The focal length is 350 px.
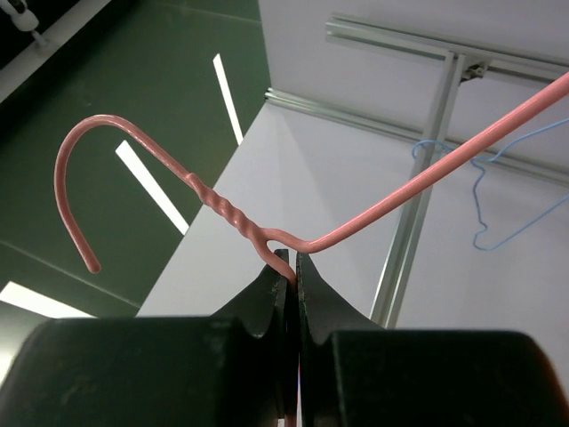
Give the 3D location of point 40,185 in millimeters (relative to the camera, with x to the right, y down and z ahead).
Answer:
(-885, -102, 1222)

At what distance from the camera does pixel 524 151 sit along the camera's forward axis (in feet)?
2.64

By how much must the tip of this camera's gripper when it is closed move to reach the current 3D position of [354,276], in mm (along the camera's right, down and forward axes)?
(140, 115, 599)

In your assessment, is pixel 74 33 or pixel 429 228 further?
pixel 74 33

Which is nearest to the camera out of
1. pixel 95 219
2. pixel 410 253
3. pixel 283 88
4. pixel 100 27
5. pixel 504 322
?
pixel 410 253

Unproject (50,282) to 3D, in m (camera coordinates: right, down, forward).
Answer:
(-0.714, 0.204, 1.027)

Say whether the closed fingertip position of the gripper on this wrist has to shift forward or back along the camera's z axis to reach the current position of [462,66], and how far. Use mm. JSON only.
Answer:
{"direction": "forward", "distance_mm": 409}

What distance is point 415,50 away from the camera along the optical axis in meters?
0.60

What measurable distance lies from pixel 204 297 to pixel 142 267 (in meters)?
0.42

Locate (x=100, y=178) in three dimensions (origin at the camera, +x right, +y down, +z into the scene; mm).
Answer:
(-680, -128, 1240)

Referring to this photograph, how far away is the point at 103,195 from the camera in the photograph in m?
1.20

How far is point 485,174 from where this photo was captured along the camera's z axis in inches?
33.13

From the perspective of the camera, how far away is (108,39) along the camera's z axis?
5.834 ft

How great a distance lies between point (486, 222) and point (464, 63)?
15.09 inches

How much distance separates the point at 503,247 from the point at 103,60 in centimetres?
188.3

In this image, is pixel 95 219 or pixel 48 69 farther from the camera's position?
pixel 48 69

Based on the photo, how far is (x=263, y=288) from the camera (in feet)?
0.33

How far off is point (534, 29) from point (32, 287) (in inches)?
53.71

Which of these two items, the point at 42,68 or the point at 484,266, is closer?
the point at 484,266

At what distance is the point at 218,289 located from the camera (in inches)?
29.65

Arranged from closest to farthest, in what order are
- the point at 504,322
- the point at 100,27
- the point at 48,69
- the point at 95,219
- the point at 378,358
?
the point at 378,358, the point at 504,322, the point at 95,219, the point at 48,69, the point at 100,27

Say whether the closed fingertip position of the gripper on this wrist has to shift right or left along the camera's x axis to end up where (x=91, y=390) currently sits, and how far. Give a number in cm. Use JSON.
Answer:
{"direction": "left", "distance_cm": 1.9}

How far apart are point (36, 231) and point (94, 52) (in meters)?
1.07

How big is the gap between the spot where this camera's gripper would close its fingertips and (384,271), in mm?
287

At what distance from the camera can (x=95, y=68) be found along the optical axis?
167.2 centimetres

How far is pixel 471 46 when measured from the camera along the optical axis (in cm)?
57.7

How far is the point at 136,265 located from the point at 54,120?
77.9cm
